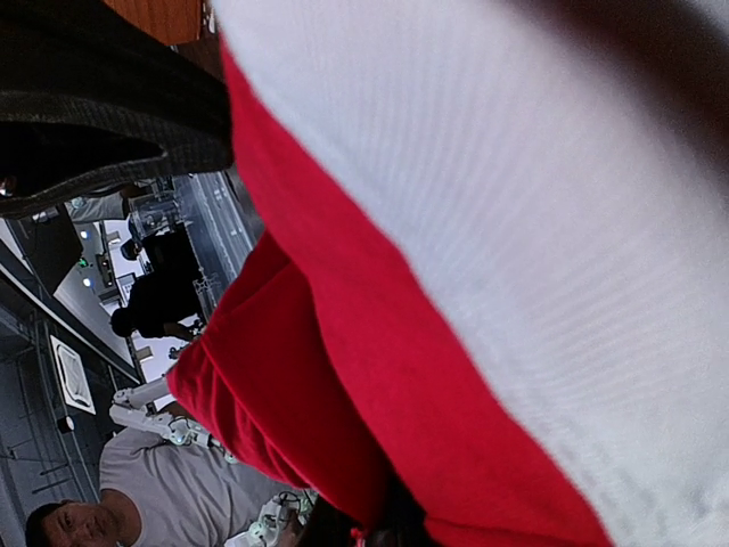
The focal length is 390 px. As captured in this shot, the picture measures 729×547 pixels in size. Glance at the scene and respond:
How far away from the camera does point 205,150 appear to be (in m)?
0.07

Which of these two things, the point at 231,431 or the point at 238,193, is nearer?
the point at 231,431

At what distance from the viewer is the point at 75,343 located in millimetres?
2524

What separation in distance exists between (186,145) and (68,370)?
133.18 inches

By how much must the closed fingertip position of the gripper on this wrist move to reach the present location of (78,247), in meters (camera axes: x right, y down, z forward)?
(-0.723, -0.112, 0.677)

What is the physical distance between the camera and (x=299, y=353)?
0.08m

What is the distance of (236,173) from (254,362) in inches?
5.20

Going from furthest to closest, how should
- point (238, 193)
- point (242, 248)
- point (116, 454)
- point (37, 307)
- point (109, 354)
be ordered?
point (109, 354) → point (37, 307) → point (116, 454) → point (242, 248) → point (238, 193)

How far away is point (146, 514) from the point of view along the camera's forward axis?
721 millimetres

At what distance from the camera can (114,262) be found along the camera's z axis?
100.74 inches

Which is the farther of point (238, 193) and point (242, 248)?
point (242, 248)

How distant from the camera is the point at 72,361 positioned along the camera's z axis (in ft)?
7.97

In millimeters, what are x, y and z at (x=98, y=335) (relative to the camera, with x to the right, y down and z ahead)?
(-2317, 552, 2721)

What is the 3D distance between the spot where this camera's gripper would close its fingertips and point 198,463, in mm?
1001

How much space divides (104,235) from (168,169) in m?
3.34

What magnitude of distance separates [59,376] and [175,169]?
3279mm

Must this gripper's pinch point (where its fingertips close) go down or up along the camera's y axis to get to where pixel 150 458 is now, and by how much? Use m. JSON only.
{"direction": "down", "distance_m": 0.443}

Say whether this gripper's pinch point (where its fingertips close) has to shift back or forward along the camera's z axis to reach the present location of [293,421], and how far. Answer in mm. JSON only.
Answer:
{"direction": "back", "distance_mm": 18}

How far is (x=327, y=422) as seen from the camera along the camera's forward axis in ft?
0.25

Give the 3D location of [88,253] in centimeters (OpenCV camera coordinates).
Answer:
(-232.6, -14.3, 261.8)

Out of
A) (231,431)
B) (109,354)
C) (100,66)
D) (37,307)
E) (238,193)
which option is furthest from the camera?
(109,354)

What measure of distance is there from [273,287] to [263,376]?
0.02 m

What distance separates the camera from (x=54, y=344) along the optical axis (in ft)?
7.42

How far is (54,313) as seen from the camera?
89.17 inches

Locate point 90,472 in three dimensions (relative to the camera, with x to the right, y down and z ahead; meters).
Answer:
(-2.224, 1.603, 2.235)

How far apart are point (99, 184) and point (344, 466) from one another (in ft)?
0.29

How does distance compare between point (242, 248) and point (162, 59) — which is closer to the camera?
point (162, 59)
